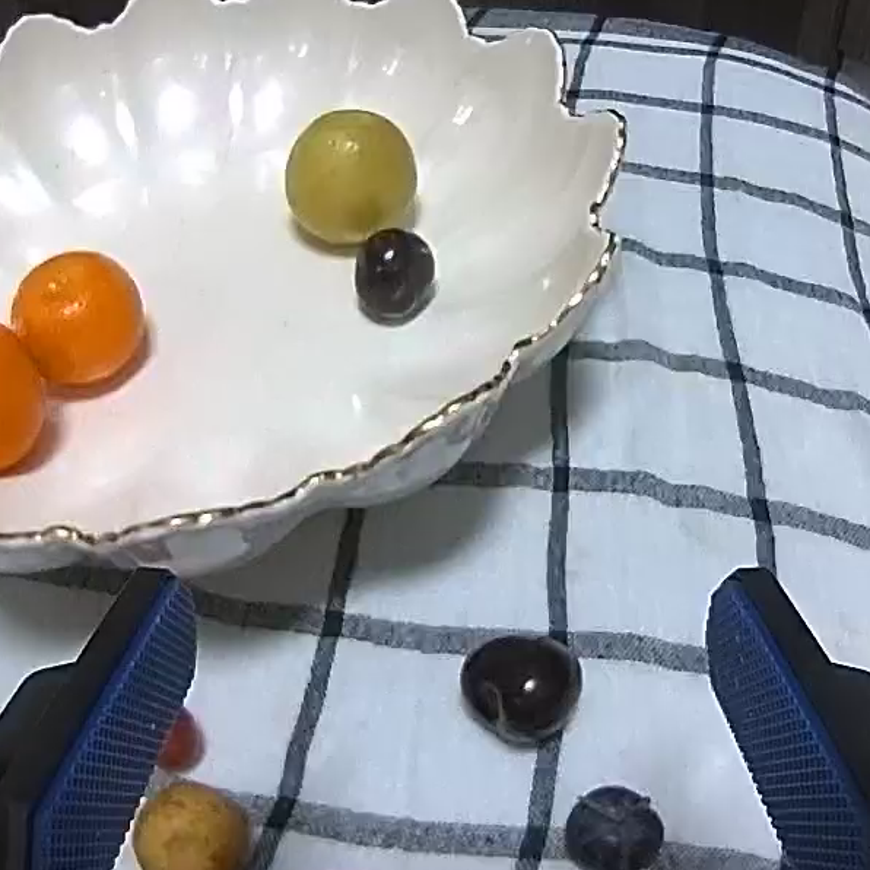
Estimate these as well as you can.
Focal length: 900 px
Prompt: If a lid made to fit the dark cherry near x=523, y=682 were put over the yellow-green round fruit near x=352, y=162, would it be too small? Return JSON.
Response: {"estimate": "yes"}

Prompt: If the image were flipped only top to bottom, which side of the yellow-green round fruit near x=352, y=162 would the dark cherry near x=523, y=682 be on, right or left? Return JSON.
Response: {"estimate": "right"}

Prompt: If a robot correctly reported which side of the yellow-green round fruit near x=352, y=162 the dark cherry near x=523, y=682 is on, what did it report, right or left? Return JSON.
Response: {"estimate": "right"}

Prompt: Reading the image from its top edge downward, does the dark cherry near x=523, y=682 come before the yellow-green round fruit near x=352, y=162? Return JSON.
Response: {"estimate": "no"}

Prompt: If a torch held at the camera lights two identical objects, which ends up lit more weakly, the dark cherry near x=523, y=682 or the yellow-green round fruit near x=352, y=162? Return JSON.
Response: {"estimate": "the yellow-green round fruit"}

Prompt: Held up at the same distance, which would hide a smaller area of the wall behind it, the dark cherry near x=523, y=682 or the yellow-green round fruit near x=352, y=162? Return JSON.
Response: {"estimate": "the dark cherry"}

